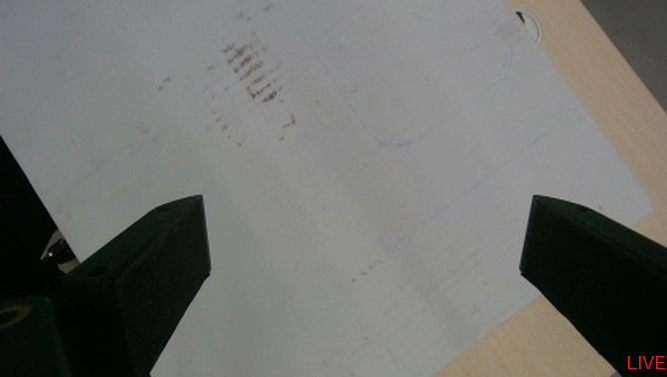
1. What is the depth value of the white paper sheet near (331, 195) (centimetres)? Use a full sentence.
Seen from the camera, the white paper sheet near (331, 195) lies at a depth of 33.7 centimeters.
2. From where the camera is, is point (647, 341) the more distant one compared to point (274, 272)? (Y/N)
N
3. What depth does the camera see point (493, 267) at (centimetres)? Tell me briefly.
From the lens, point (493, 267) is about 33.7 centimeters away.
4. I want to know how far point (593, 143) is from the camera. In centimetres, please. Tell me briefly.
The camera depth at point (593, 143) is 35.2 centimeters.
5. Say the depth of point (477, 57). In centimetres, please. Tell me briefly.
The depth of point (477, 57) is 35.5 centimeters.
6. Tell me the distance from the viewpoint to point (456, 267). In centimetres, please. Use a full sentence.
The estimated depth of point (456, 267) from the camera is 33.5 centimeters.
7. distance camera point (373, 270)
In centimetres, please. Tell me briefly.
The camera is separated from point (373, 270) by 33.2 centimeters.
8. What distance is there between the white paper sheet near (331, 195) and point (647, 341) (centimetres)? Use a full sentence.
The Euclidean distance from the white paper sheet near (331, 195) to point (647, 341) measures 28.0 centimeters.
